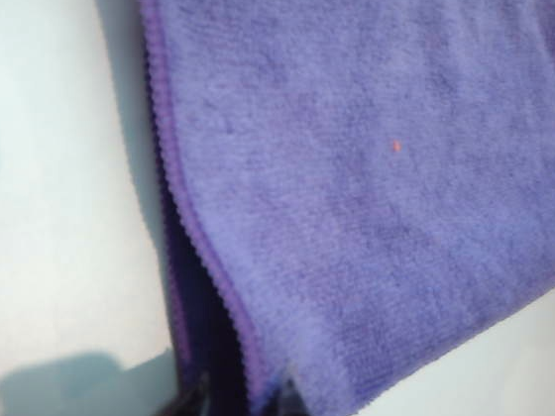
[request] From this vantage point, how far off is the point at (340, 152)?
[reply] It's 14.2 cm away.
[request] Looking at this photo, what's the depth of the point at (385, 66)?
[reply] 15.9 cm or so.
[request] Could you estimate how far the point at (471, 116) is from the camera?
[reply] Looks like 18.9 cm.
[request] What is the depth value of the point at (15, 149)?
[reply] About 9.9 cm from the camera.
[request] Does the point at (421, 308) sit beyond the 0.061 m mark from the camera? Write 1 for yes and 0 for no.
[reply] 1
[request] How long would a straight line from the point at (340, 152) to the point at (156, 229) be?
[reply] About 6.2 cm apart.
